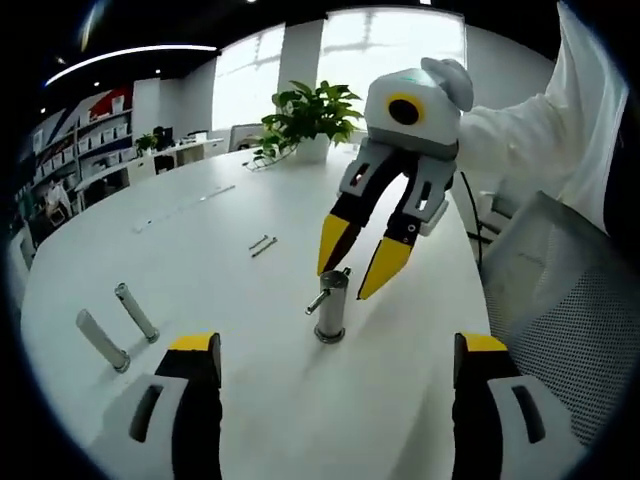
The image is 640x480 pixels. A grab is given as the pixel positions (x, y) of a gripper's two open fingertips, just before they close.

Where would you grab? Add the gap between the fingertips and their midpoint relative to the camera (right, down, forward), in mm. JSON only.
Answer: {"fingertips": [[292, 307], [366, 306]], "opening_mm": 59, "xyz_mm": [-2, 49, 159]}

